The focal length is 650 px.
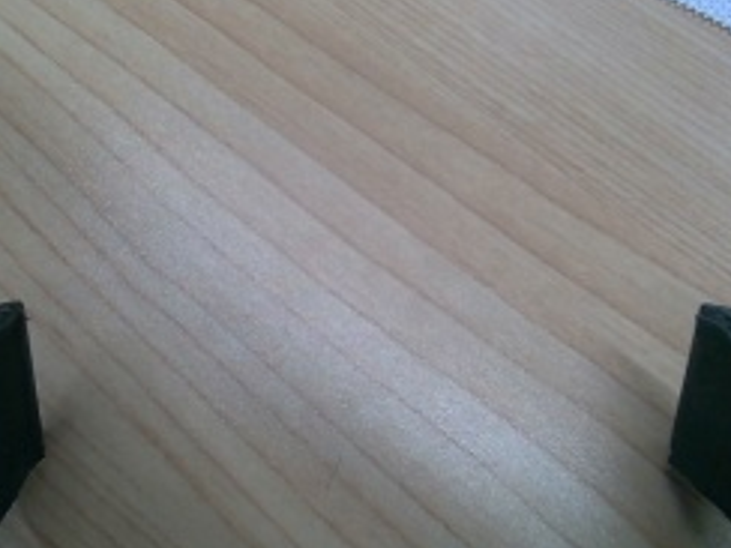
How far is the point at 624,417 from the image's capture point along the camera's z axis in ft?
0.341

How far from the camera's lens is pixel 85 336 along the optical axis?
0.100 meters

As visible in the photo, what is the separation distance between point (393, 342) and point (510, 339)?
19 millimetres

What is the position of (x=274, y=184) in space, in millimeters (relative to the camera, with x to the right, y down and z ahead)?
(-17, -16, 117)

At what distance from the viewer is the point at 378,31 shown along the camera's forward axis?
0.137 metres

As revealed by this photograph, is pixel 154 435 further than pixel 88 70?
No

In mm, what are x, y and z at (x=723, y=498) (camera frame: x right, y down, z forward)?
(43, 27, 82)

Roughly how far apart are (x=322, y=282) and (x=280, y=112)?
0.037m

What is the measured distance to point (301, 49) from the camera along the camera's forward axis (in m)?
0.133

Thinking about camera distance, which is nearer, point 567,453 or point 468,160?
point 567,453

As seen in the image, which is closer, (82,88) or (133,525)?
(133,525)

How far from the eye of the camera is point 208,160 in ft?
0.388

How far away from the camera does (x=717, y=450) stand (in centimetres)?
8.2

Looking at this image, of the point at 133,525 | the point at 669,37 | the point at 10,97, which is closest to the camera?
the point at 133,525

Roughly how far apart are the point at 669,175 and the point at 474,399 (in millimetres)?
59

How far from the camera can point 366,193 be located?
0.118 metres

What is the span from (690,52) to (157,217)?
0.112 meters

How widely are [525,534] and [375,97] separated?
8.2 centimetres

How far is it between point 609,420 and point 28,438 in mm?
85

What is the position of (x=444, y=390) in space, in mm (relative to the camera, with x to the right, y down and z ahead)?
(12, 18, 103)

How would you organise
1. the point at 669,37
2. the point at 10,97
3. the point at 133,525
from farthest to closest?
the point at 669,37, the point at 10,97, the point at 133,525

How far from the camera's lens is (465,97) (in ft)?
0.428

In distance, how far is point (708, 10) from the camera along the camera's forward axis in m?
0.146
